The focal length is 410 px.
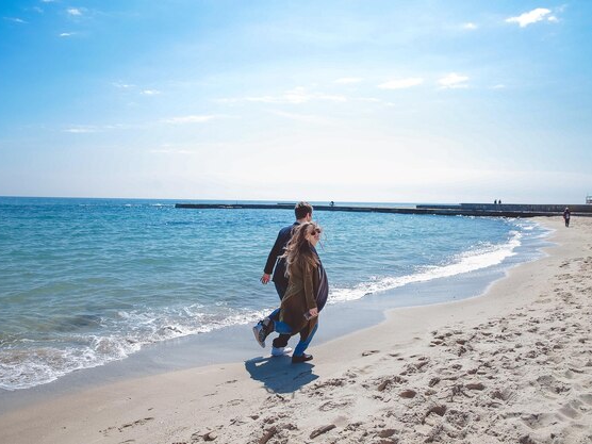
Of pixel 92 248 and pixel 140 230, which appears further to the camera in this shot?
pixel 140 230

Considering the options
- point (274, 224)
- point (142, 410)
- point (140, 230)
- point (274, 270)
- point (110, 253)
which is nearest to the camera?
point (142, 410)

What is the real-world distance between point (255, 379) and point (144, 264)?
9793mm

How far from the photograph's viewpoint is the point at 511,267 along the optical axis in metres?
13.1

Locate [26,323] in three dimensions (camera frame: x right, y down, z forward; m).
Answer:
(-4.43, 1.66, 6.79)

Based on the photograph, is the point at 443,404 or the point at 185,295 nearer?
the point at 443,404

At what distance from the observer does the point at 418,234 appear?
28.3 metres

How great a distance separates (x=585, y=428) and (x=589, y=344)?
2116 millimetres

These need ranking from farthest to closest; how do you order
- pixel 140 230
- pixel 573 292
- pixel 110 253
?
1. pixel 140 230
2. pixel 110 253
3. pixel 573 292

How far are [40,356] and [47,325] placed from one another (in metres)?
1.50

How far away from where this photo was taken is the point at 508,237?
86.2 ft

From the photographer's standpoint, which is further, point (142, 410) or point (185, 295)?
point (185, 295)

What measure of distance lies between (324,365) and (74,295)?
6404mm

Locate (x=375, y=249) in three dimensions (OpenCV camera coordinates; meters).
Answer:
(3.63, 1.27, 18.66)

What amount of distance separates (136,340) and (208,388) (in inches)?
92.1

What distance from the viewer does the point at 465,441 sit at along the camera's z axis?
2.72 metres

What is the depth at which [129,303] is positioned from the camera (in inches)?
325

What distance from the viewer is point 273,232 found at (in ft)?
105

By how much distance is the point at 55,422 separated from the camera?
371cm

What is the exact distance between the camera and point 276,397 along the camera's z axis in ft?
12.4

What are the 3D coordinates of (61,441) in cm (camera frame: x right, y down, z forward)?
(-191, 179, 336)

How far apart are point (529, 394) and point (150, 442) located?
9.93ft

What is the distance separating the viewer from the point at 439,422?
116 inches
